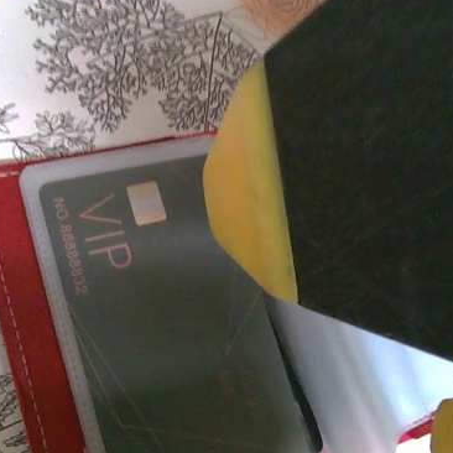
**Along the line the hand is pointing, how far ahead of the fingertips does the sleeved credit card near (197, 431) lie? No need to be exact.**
That'd be 2cm.

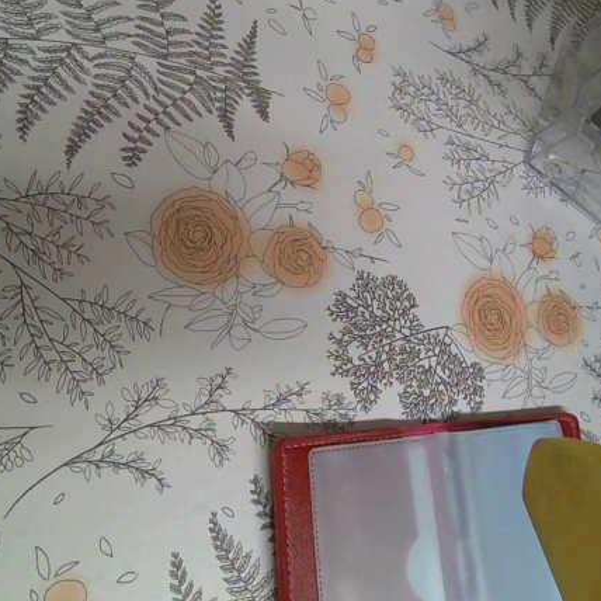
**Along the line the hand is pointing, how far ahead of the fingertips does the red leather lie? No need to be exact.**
That'd be 7cm.

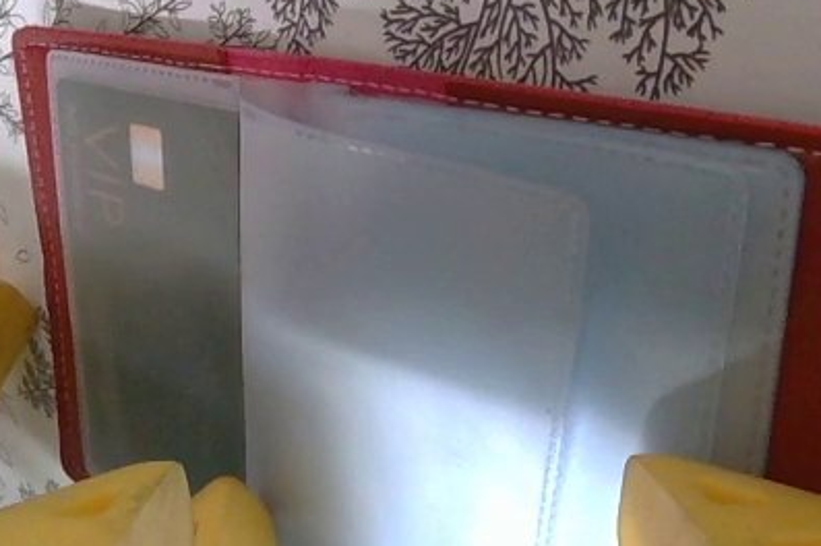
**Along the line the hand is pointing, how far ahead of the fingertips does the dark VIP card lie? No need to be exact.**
That'd be 6cm.

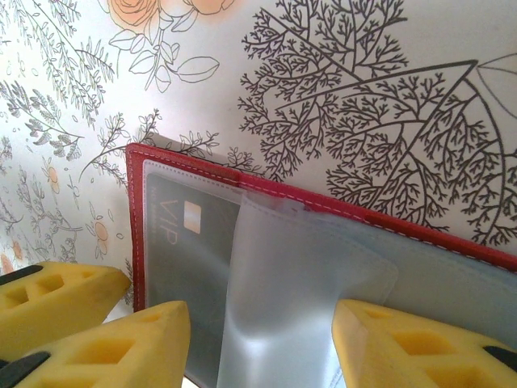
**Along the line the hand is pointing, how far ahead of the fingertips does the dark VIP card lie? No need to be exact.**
That'd be 3cm.

